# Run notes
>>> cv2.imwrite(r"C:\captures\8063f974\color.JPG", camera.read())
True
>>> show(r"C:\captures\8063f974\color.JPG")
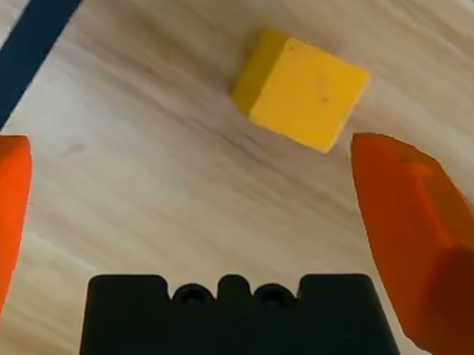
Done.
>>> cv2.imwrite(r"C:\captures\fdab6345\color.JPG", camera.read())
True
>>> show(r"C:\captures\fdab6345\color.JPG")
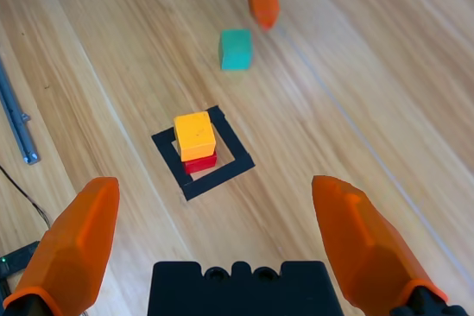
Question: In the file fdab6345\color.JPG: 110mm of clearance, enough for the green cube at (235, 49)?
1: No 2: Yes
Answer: 2

